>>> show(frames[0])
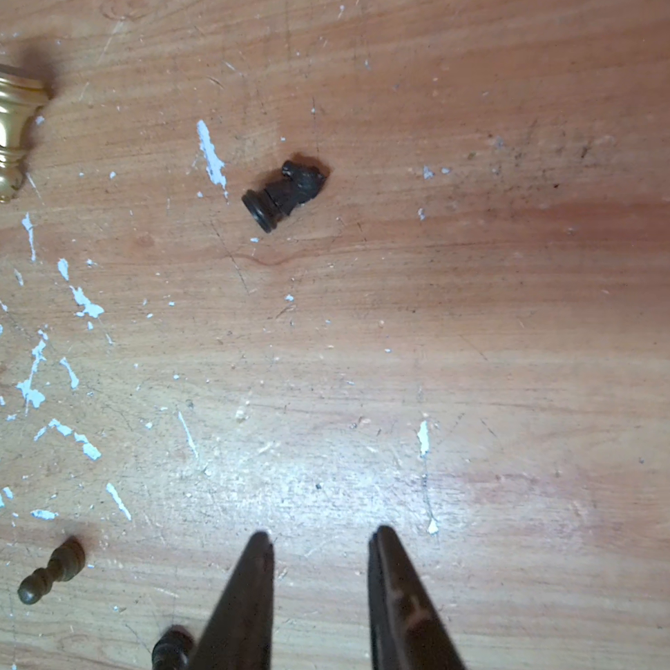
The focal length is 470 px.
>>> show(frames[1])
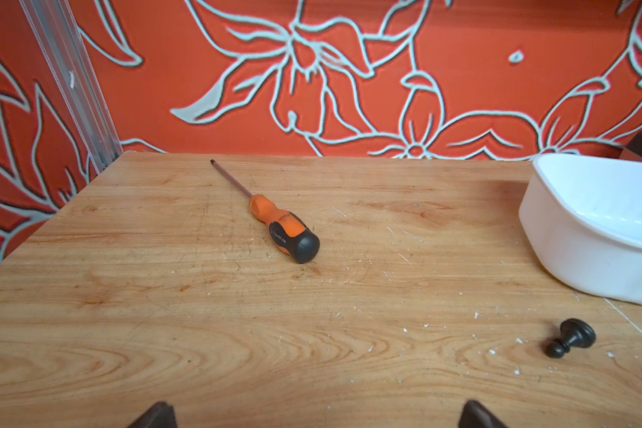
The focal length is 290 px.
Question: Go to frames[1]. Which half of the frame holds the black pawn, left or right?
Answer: right

